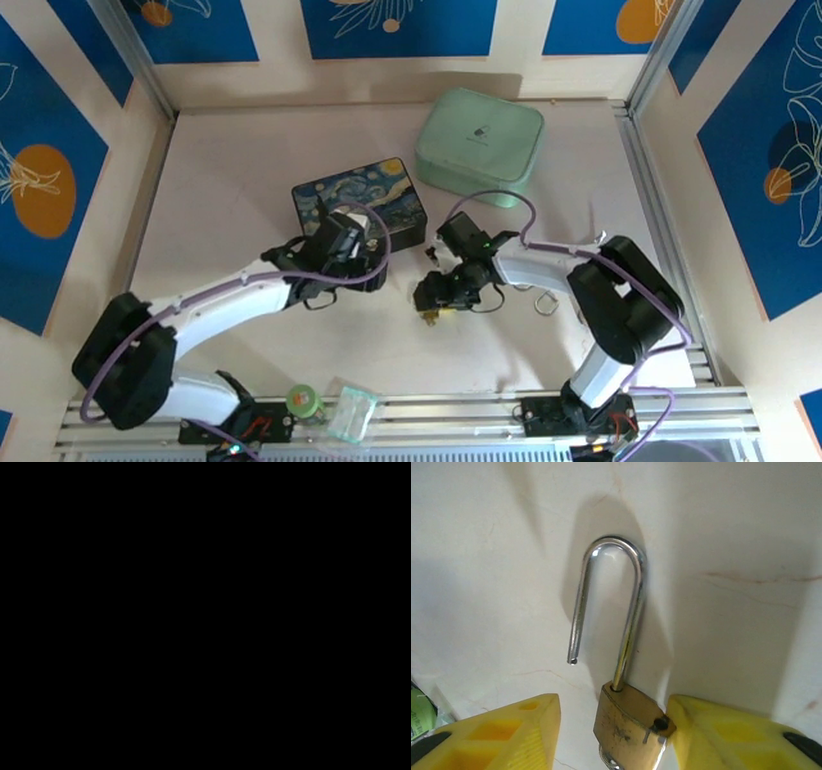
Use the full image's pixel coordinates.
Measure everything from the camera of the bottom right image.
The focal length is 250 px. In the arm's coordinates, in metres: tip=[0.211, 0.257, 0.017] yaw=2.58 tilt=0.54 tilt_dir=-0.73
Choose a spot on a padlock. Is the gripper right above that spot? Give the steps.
Padlock: pixel (626, 719)
Where the gripper would land: (619, 706)
Offset right in the image ~ 0.005 m
Offset up in the image ~ 0.001 m
Image right, in the arm's axes = (cos(yaw), sin(yaw)) = (cos(2.58), sin(2.58)) = (-0.846, 0.533)
Image up, in the arm's axes = (-sin(yaw), cos(yaw)) = (-0.533, -0.846)
Move = offset right * image right + offset up * image up = 0.005 * (-0.846, 0.533) + 0.001 * (-0.533, -0.846) = (-0.005, 0.002) m
Target = tip + move = (0.211, 0.257) + (-0.005, 0.002) = (0.206, 0.259) m
Length of the move = sqrt((-0.005)**2 + 0.002**2) = 0.005 m
Lined up (within 0.02 m)? 0.005 < 0.02, so yes
